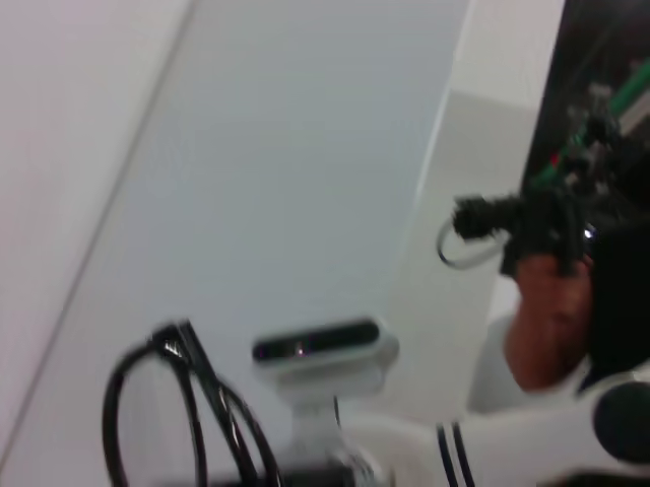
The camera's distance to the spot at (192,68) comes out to 0.87 metres.
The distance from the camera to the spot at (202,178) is 0.84 metres.
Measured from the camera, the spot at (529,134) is 2.17 metres away.
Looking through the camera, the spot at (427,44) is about 0.90 metres away.
